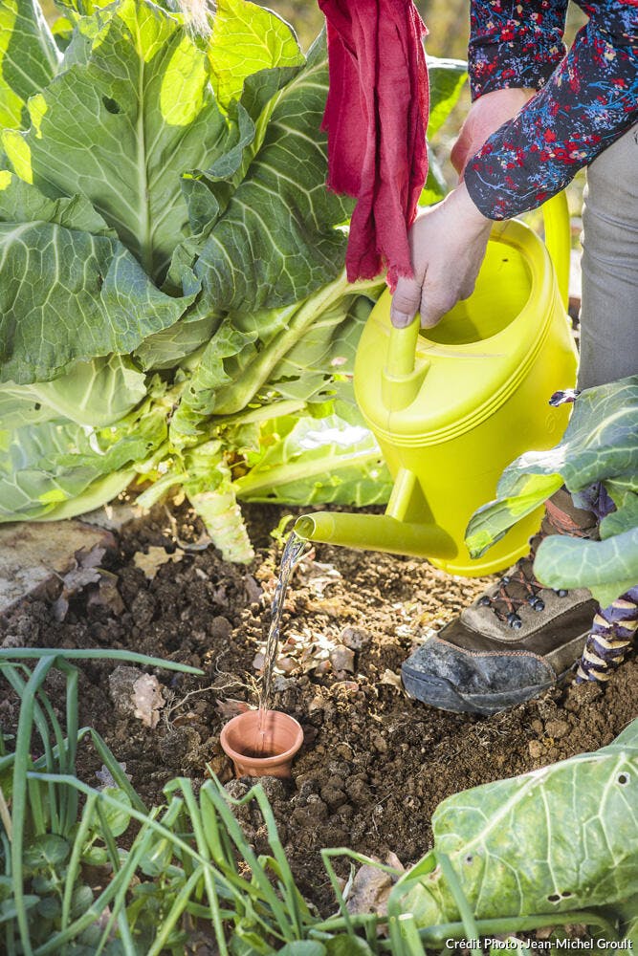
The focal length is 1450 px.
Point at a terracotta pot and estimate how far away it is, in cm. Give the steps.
Pixel: (261, 743)
Endpoints: (221, 744), (302, 742)
Size in pixels = √((302 − 221)² + (744 − 742)²) = 81 px
Actual size ≈ 8.1 cm
Depth = focal length × actual size / size in pixels = 1450 × 8.1 / 81 = 145.0 cm
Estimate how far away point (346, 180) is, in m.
1.47
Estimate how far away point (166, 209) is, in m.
1.54
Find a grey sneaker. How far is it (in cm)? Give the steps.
Pixel: (507, 635)
Endpoints: (440, 706), (595, 520)
Size in pixels = √((595 − 440)² + (706 − 520)²) = 242 px
Actual size ≈ 25.2 cm
Depth = focal length × actual size / size in pixels = 1450 × 25.2 / 242 = 151.0 cm
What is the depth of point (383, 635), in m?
1.63
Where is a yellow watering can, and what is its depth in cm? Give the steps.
Pixel: (464, 401)
Endpoints: (392, 550), (561, 194)
Size in pixels = √((561 − 392)² + (550 − 194)²) = 394 px
Actual size ≈ 40.9 cm
Depth = focal length × actual size / size in pixels = 1450 × 40.9 / 394 = 150.5 cm
